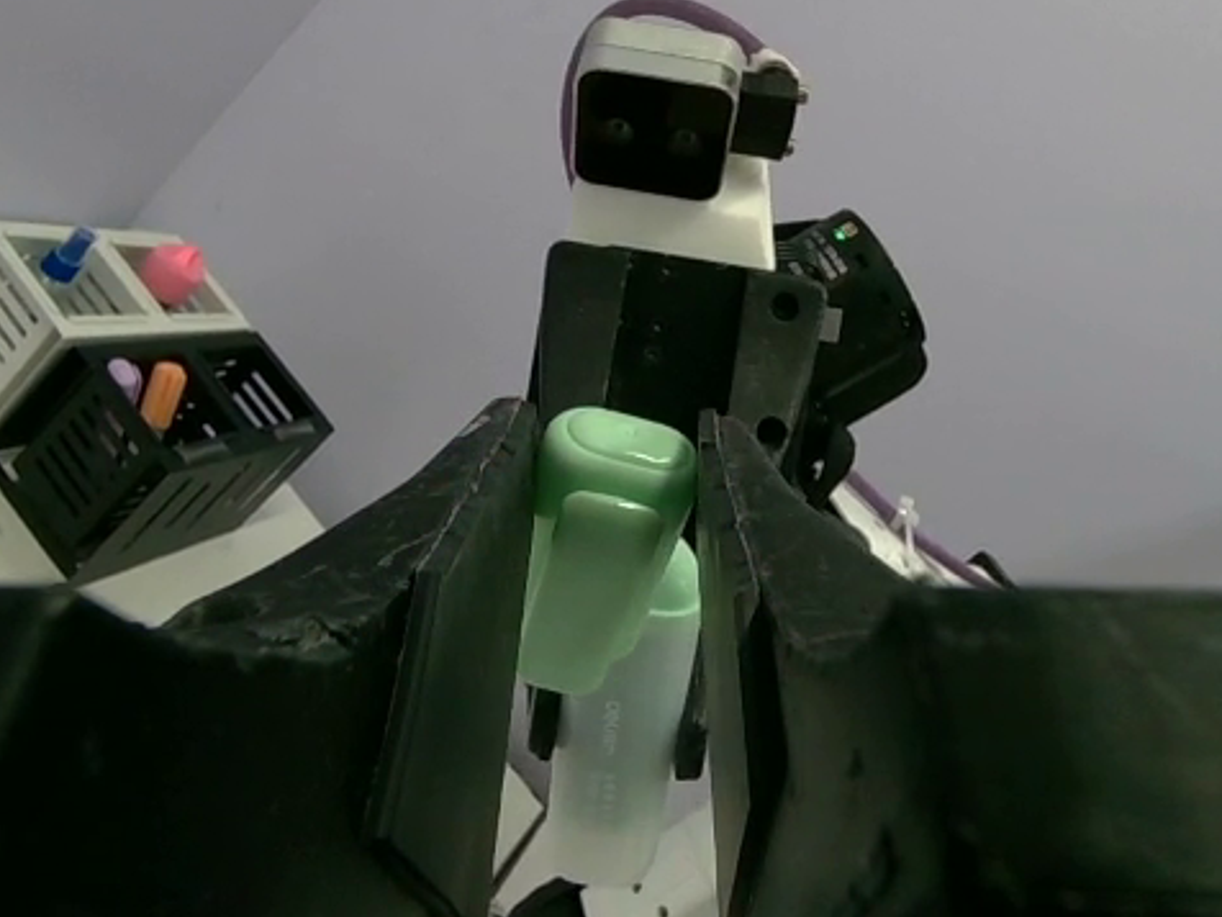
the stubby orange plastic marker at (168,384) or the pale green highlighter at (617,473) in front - the pale green highlighter
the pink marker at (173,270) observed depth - 75.9cm
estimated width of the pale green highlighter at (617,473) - 1.9cm
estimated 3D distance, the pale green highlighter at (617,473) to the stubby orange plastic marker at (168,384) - 65.7cm
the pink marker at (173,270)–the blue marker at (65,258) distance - 8.0cm
